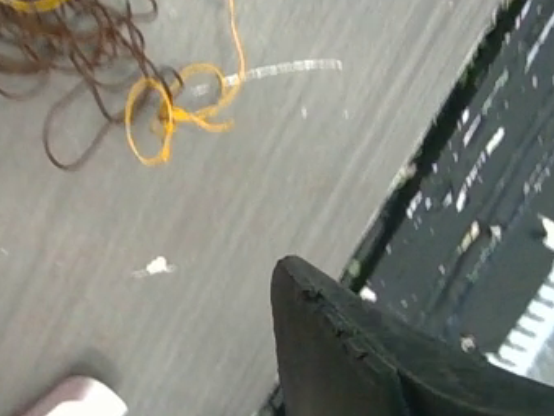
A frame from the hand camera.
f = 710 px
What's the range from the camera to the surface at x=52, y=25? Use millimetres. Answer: 325 millimetres
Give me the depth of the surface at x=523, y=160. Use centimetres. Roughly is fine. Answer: 43 centimetres
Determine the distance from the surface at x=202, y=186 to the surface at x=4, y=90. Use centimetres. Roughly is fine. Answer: 12 centimetres
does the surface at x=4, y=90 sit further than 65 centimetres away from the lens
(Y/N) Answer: N
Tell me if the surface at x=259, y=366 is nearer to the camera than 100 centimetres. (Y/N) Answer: Y
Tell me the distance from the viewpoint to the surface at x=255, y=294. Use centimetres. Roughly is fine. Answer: 41 centimetres
